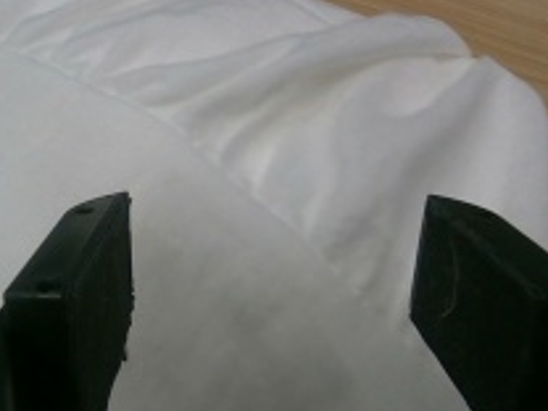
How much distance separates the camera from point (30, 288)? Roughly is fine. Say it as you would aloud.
Seven centimetres
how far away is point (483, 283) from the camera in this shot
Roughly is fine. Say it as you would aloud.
Eight centimetres
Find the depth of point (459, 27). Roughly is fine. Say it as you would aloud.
Thirty-one centimetres
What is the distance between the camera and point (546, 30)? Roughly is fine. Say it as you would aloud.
Thirty-one centimetres
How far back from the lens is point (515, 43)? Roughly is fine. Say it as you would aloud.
Thirty centimetres
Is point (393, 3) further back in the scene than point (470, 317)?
Yes
